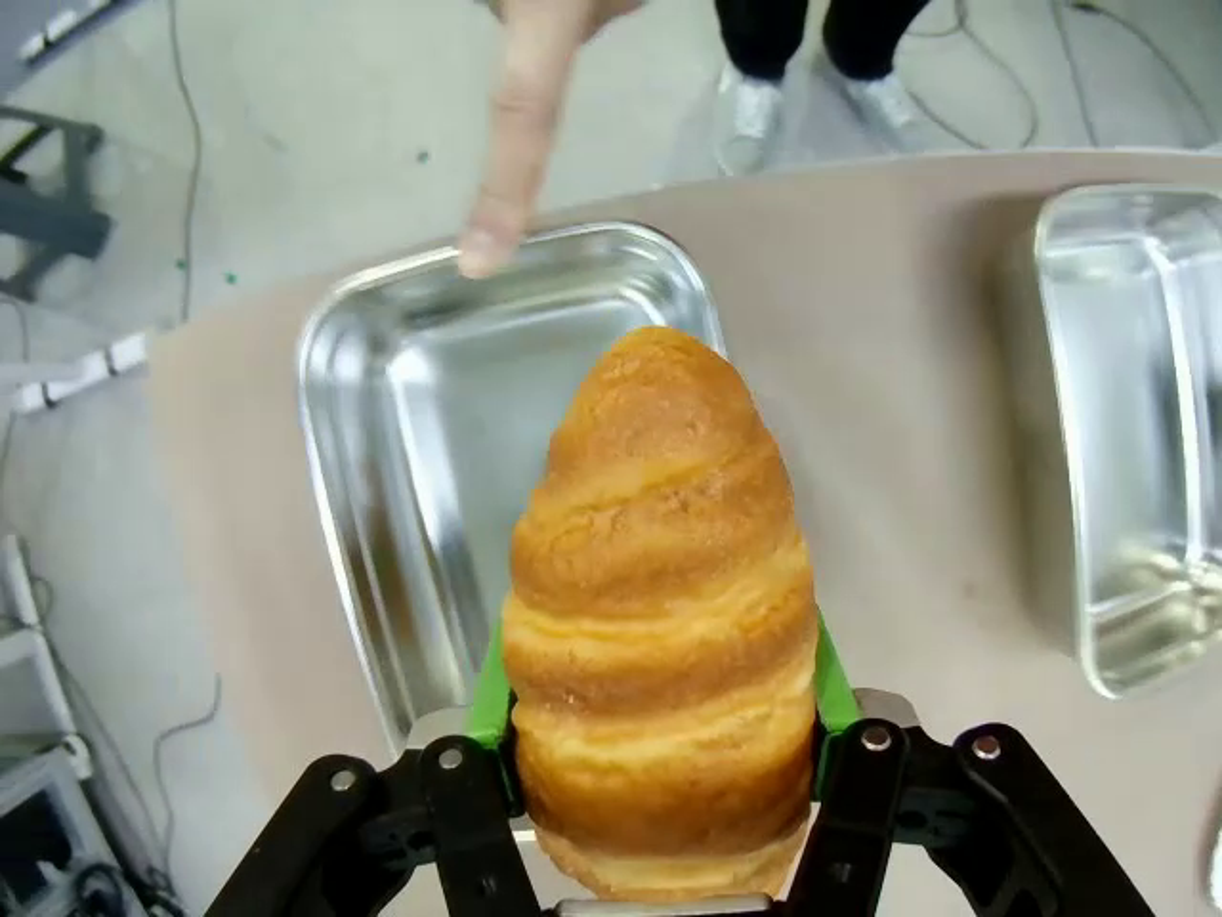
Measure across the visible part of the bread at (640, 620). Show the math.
Real size ≈ 5.1 cm
Edges: (500, 645), (814, 591)
Size in the image = √((814 - 500)² + (645 - 591)²) = 319 px
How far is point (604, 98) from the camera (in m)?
1.089
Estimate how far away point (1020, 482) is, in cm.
24.2
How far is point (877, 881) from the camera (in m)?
0.073
